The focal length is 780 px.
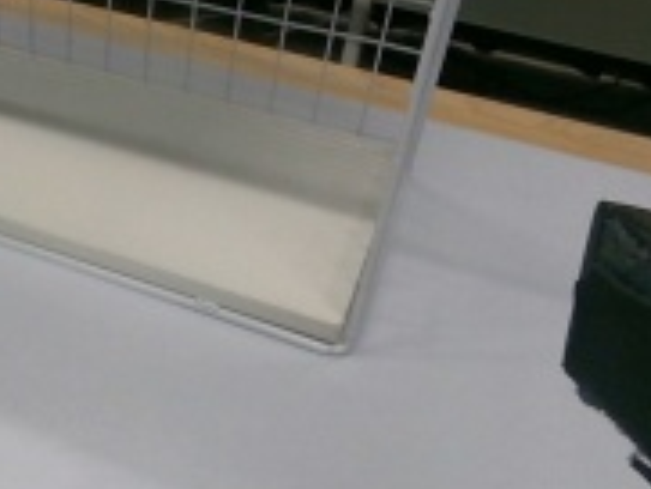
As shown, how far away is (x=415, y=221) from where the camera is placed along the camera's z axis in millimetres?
412

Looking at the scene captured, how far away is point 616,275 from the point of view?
0.292 feet

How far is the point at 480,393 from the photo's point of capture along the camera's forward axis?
322 millimetres

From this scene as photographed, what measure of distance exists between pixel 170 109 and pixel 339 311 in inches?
6.85

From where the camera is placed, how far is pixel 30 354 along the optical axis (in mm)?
286

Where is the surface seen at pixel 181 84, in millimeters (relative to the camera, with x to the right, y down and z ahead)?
(-87, -97, 463)

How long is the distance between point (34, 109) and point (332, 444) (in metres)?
0.244

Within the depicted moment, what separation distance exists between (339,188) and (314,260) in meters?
0.062

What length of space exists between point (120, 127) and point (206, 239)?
102 mm

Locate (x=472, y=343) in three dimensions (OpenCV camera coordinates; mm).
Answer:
(59, 41, 345)

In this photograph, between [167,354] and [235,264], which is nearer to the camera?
[167,354]

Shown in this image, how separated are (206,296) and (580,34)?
1.508 metres

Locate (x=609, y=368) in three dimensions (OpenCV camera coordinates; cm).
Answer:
(2.9, 1.3, 9.1)

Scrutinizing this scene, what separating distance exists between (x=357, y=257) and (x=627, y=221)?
0.872 feet

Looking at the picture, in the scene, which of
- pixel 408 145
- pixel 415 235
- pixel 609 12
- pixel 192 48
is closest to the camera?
pixel 408 145

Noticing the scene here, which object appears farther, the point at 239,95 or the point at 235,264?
the point at 239,95

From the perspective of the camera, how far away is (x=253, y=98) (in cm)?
46.7

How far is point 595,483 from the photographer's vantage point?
11.78 inches

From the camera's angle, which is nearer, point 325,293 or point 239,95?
point 325,293

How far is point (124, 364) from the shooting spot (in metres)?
0.292

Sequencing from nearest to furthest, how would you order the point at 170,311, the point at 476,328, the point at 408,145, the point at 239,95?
the point at 408,145, the point at 170,311, the point at 476,328, the point at 239,95

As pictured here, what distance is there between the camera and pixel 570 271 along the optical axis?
15.87 inches

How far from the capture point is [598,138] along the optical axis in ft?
1.848
